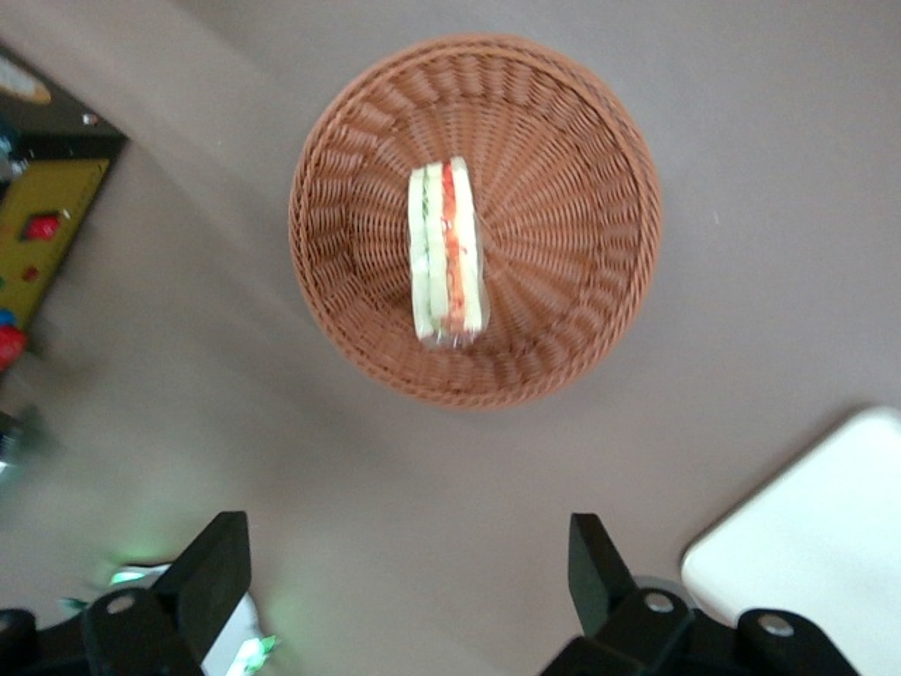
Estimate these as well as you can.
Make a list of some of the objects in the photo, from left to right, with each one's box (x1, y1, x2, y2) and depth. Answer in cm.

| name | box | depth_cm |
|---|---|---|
| yellow black control box | [0, 45, 125, 330] | 39.9 |
| brown wicker basket | [290, 35, 660, 408] | 45.5 |
| wrapped sandwich | [408, 158, 489, 348] | 38.8 |

